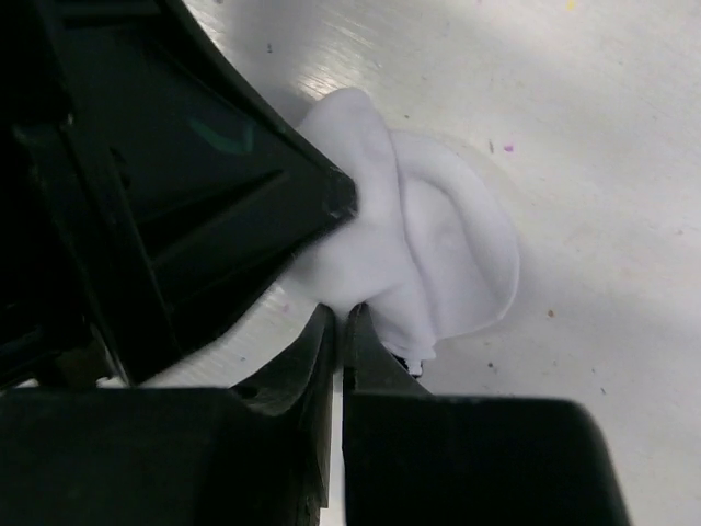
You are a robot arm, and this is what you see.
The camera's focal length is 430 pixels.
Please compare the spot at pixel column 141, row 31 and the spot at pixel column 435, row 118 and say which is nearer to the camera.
spot at pixel column 141, row 31

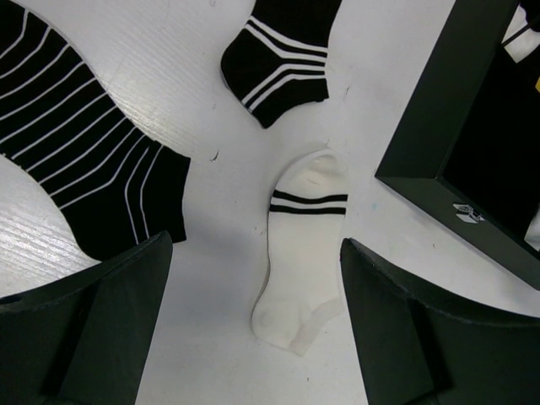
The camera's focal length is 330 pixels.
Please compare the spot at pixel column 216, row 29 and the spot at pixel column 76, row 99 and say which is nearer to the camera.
spot at pixel column 76, row 99

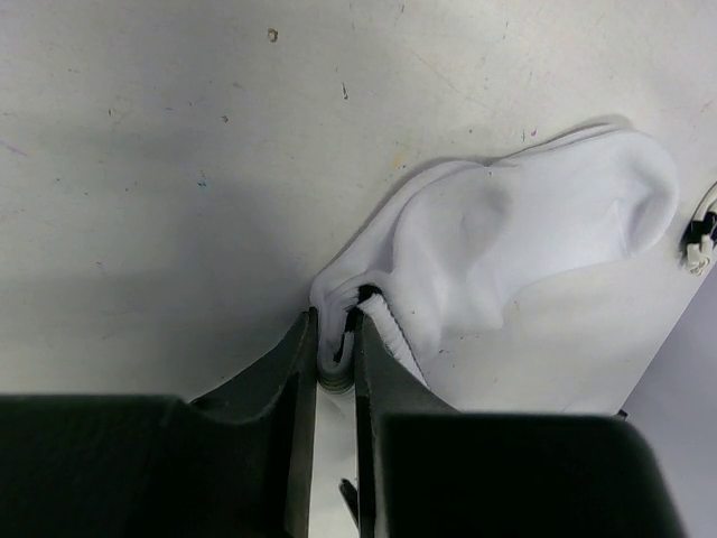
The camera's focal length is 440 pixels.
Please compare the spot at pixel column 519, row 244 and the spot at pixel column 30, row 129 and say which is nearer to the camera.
spot at pixel column 30, row 129

